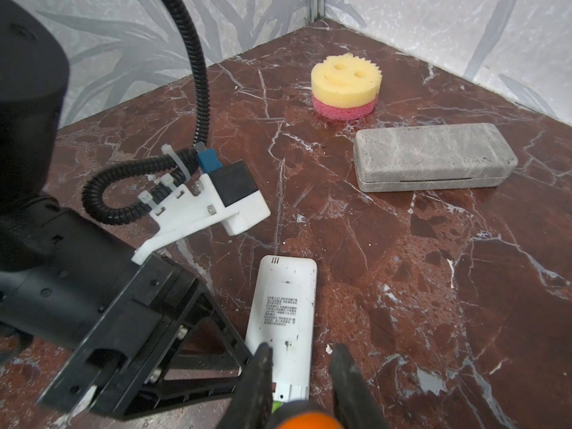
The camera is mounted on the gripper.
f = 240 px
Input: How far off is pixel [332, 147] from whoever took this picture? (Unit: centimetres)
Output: 32.3 cm or so.
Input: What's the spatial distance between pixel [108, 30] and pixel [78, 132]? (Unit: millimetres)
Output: My estimate is 179 mm.
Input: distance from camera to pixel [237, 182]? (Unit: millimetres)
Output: It's roughly 176 mm from the lens.
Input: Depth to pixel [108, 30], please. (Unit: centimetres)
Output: Depth: 43.2 cm.
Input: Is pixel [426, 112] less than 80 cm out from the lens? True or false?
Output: True
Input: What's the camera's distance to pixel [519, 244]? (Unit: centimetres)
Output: Maybe 22.4 cm.
